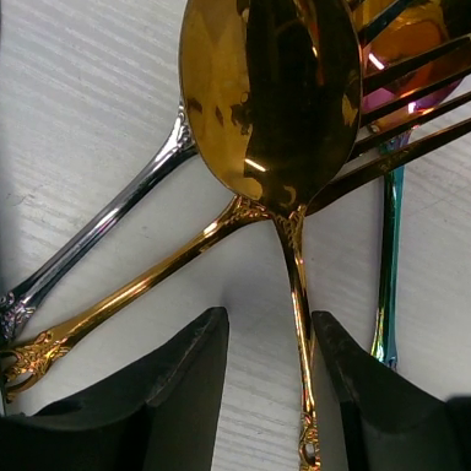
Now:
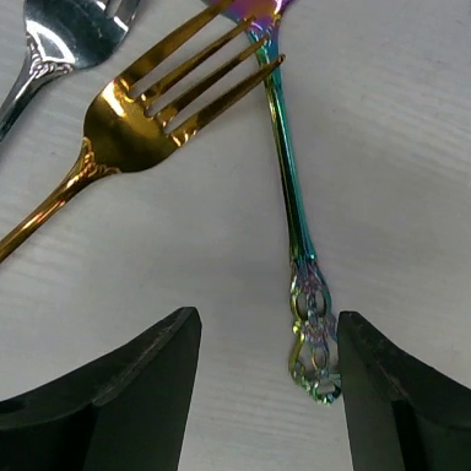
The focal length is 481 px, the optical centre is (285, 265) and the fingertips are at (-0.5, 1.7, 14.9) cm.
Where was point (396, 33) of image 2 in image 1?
out of view
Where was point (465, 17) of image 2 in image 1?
out of view
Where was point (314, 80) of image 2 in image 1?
[433, 189]
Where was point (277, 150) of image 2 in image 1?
[383, 253]
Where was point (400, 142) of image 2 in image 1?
out of view
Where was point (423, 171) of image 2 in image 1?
out of view
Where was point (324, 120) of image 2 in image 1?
[433, 229]
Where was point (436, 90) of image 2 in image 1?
out of view
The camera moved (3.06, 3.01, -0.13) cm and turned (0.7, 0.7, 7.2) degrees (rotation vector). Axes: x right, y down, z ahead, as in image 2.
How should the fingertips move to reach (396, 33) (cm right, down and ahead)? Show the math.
Same point in image 1: out of view, so can't triangulate
Depth by eye: about 14.2 cm
Right of the camera = (x - centre x) * depth / focal length = (396 - 285) * 14.2 / 481 = 3.3 cm
Down from the camera = (y - centre y) * depth / focal length = (33 - 265) * 14.2 / 481 = -6.8 cm
Offset = (right, down, depth) - fingertips = (3.3, -6.8, 14.2) - (-0.5, 1.7, 14.9) = (3.8, -8.5, -0.7) cm
Between the fingers? no
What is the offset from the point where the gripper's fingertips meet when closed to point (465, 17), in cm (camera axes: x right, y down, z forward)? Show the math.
Same point in image 1: out of view, so can't triangulate
Depth by eye: about 14.2 cm
Right of the camera = (x - centre x) * depth / focal length = (465 - 285) * 14.2 / 481 = 5.3 cm
Down from the camera = (y - centre y) * depth / focal length = (17 - 265) * 14.2 / 481 = -7.3 cm
Offset = (right, down, depth) - fingertips = (5.3, -7.3, 14.2) - (-0.5, 1.7, 14.9) = (5.8, -9.0, -0.7) cm
Between the fingers? no
